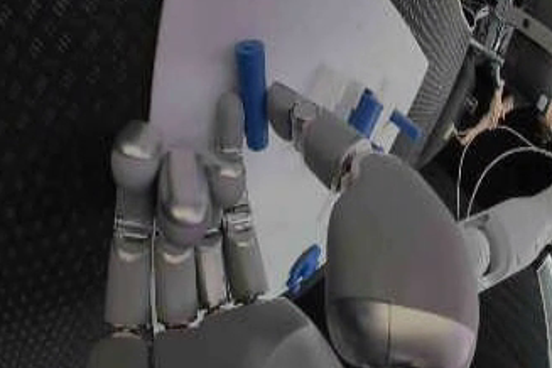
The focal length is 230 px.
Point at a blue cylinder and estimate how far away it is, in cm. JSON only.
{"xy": [250, 64], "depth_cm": 10.6}
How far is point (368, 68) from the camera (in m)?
0.194
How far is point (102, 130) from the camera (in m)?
0.091
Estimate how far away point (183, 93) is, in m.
0.104
